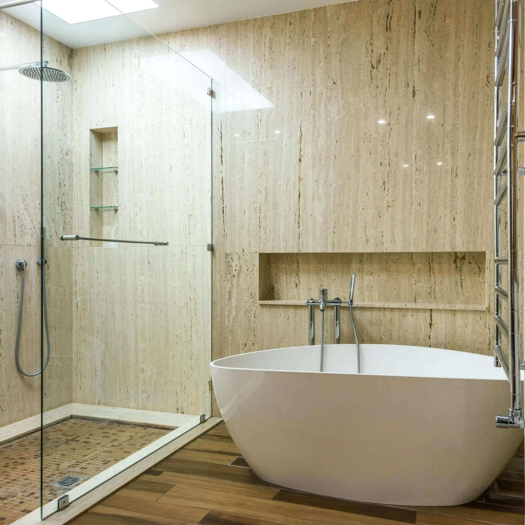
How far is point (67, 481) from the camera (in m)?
2.35
